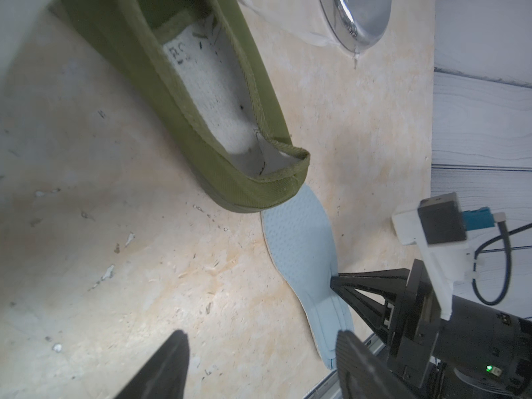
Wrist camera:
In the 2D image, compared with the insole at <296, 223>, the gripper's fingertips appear lower.
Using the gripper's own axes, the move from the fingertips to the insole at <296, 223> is 4.3 centimeters right, 3.0 centimeters down and 14.3 centimeters forward.
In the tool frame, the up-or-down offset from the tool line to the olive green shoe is 11.4 centimeters up.
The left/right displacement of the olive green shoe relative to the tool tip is 5.2 centimeters left.
